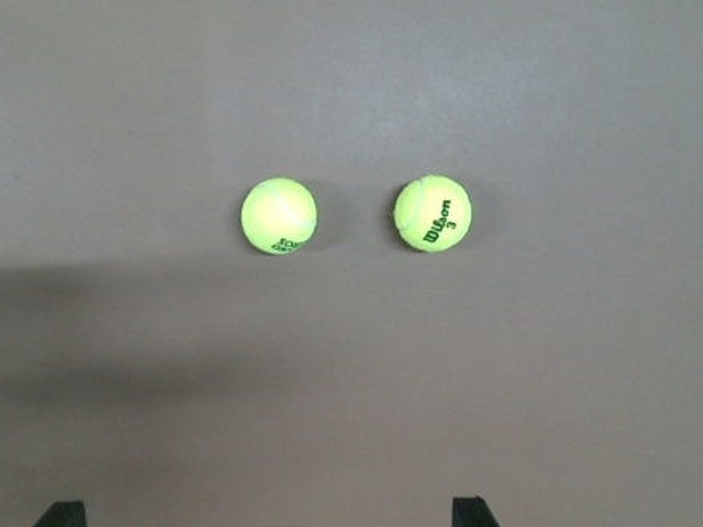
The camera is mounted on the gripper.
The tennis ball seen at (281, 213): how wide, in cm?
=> 6.5 cm
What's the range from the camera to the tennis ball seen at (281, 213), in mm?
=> 531 mm
